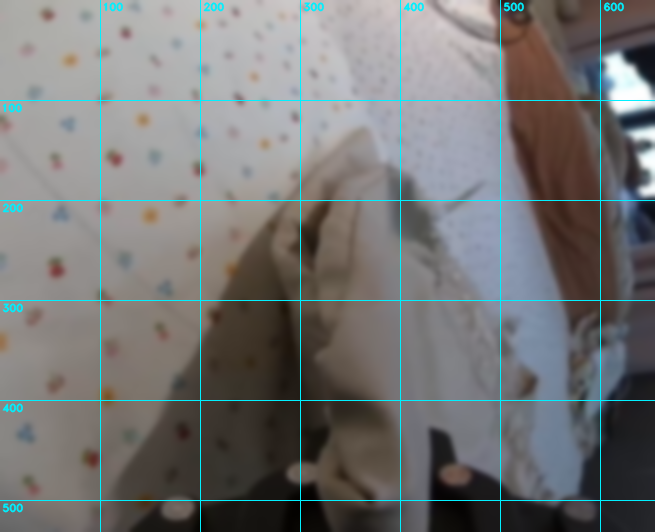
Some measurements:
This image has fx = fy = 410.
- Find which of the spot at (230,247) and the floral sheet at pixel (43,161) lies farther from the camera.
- the spot at (230,247)
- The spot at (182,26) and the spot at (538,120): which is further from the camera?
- the spot at (538,120)
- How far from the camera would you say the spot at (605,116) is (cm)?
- about 95.1 centimetres
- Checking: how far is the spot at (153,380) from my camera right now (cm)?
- about 14.6 centimetres
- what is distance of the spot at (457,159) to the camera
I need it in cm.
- about 48.4 centimetres
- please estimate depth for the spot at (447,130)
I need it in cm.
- about 47.7 centimetres
